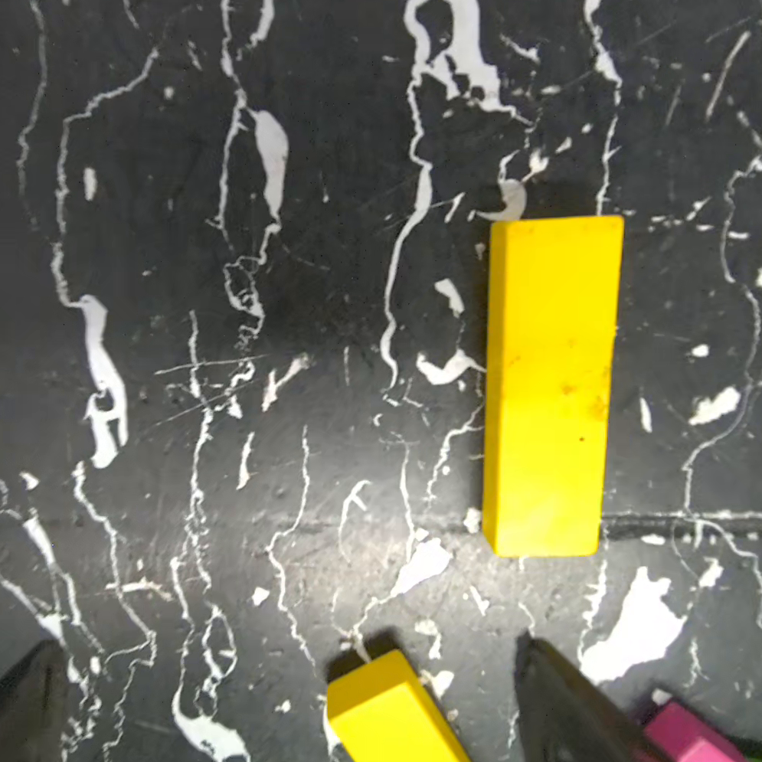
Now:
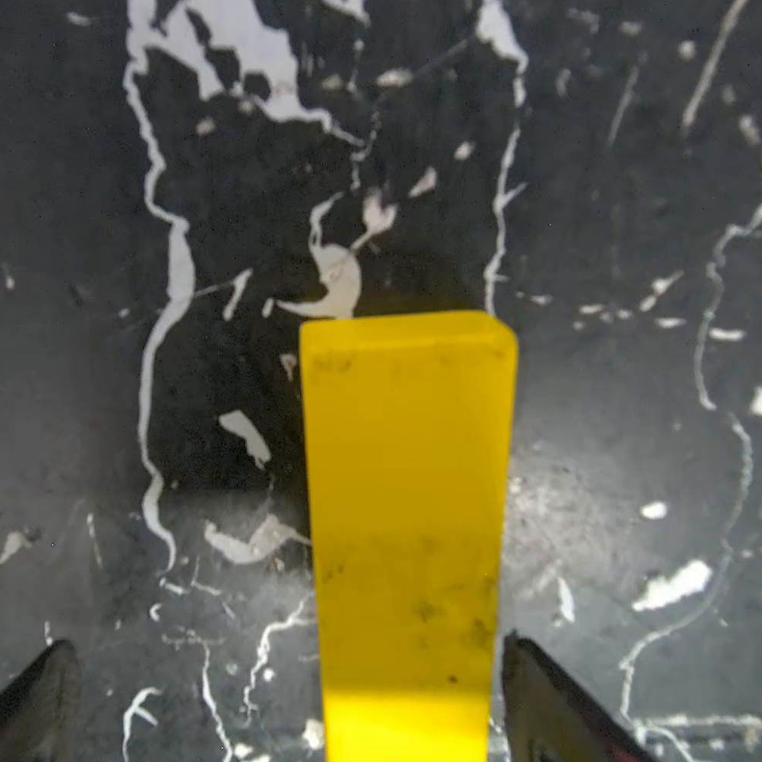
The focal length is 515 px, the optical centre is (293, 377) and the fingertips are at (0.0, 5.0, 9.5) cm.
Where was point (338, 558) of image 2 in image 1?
[517, 351]
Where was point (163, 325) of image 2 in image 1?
[409, 225]
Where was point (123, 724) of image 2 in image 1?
[343, 509]
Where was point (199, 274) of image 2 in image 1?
[434, 195]
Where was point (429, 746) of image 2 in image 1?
[565, 487]
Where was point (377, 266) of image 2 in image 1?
[536, 192]
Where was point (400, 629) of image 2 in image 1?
[551, 400]
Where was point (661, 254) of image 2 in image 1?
[697, 186]
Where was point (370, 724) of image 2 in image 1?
[528, 469]
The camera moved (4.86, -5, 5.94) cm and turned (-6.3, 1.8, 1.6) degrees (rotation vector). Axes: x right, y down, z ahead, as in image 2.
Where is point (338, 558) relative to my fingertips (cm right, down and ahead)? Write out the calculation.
Same point in image 1: (517, 351)
Lens distortion: small
With the camera's turn undone = (517, 351) rotated by (6.3, -1.8, -1.6) degrees = (499, 288)
Disparity in y = 288 - 558 = -270 px
Pixels from centre = 288 - 377 = -89 px
Depth = (focal length × move down - pixels from centre × move ahead) / disparity = (515 × (-5) - (-89) × 5.94) / (-270) = (-2575 - (-528.66)) / (-270) = -2046.34 / (-270) = 7.6 cm
Right of the camera ≈ 0.7 cm
Down from the camera ≈ 2.5 cm
From the fingertips = (right, down, depth) - fingertips = (0.7, 2.5, 7.6) - (0.0, 5.0, 9.5) = (0.7, -2.5, -1.9) cm
Between the fingers? no
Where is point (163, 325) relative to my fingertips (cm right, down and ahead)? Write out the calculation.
Same point in image 1: (409, 225)
Lens distortion: small
With the camera's turn undone = (409, 225) rotated by (6.3, -1.8, -1.6) degrees = (391, 159)
Disparity in x = 391 - 163 = 228 px
Pixels from centre = 391 - 293 = 98 px
Depth = (focal length × move right - pixels from centre × move ahead) / disparity = (515 × 4.86 - 98 × 5.94) / 228 = (2502.9 - 582.12) / 228 = 1920.78 / 228 = 8.4 cm
Right of the camera = (x - centre x) × depth / focal length = (163 - 293) × 8.4 / 515 = -2.1 cm
Down from the camera = (y - centre y) × depth / focal length = (325 - 377) × 8.4 / 515 = -0.8 cm
From the fingertips = (right, down, depth) - fingertips = (-2.1, -0.8, 8.4) - (0.0, 5.0, 9.5) = (-2.1, -5.8, -1.1) cm
Between the fingers? no
